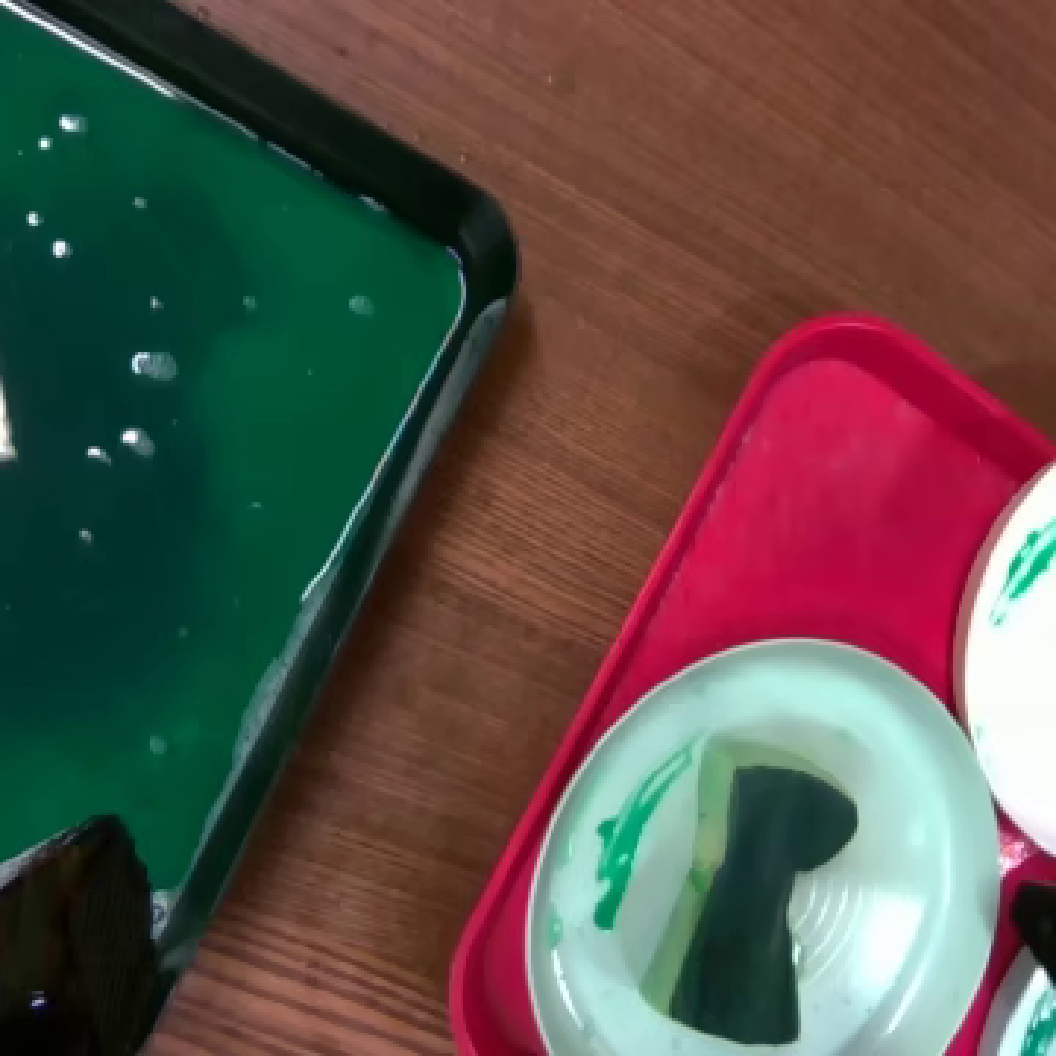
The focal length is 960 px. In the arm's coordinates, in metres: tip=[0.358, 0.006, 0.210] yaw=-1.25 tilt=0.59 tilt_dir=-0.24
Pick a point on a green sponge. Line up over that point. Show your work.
Green sponge: at (775, 808)
Spot straight below the gripper: (388, 653)
Error right in the picture ≈ 0.125 m
Error up in the picture ≈ -0.052 m
Picture right, in the arm's axes = (cos(yaw), sin(yaw)) = (cos(-1.25), sin(-1.25)) = (0.315, -0.949)
Picture up, in the arm's axes = (-sin(yaw), cos(yaw)) = (0.949, 0.315)
Move = error right × picture right + error up × picture up = 0.125 × (0.315, -0.949) + (-0.052) × (0.949, 0.315) = (-0.010, -0.135) m
Goal = tip + move = (0.358, 0.006) + (-0.010, -0.135) = (0.348, -0.129) m
Distance to move = √((-0.010)² + (-0.135)²) = 0.135 m
Lined up before the move (within 0.02 m)? 0.135 ≥ 0.02, so no
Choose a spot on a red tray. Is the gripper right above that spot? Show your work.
Red tray: at (872, 464)
Spot straight below the gripper: (388, 653)
Error right in the picture ≈ 0.177 m
Error up in the picture ≈ 0.068 m
Picture right, in the arm's axes = (cos(yaw), sin(yaw)) = (cos(-1.25), sin(-1.25)) = (0.315, -0.949)
Picture up, in the arm's axes = (-sin(yaw), cos(yaw)) = (0.949, 0.315)
Move = error right × picture right + error up × picture up = 0.177 × (0.315, -0.949) + 0.068 × (0.949, 0.315) = (0.120, -0.147) m
Goal = tip + move = (0.358, 0.006) + (0.120, -0.147) = (0.478, -0.141) m
Distance to move = √(0.120² + (-0.147)²) = 0.190 m
Lined up (within 0.02 m)? 0.190 ≥ 0.02, so no
